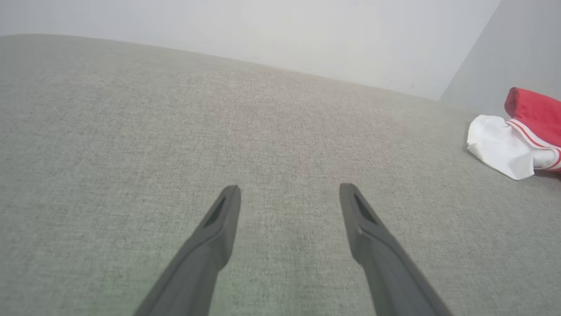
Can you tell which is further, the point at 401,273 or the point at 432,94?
the point at 432,94

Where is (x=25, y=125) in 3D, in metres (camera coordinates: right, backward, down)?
(-0.198, -0.193, -0.025)

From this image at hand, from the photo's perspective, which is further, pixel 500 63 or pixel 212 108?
pixel 500 63

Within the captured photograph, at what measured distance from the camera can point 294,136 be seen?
23.6 centimetres

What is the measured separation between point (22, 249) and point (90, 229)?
33 mm

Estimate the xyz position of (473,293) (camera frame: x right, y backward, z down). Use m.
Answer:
(0.130, -0.160, 0.092)

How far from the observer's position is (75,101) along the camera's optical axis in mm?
225

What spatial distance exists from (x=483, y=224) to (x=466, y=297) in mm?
76

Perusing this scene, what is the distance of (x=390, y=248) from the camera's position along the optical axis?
0.072 metres

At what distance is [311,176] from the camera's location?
0.662 feet

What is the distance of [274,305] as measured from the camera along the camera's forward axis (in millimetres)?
137

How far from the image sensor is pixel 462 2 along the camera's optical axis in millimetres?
528

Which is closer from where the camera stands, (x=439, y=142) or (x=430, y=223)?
(x=430, y=223)

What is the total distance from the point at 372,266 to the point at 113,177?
173 millimetres

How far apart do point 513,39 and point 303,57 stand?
560mm

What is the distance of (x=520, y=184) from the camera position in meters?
0.255

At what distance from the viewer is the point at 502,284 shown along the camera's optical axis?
16.8 cm

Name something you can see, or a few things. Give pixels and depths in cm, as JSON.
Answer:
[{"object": "garment", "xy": [553, 136], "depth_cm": 26.4}]
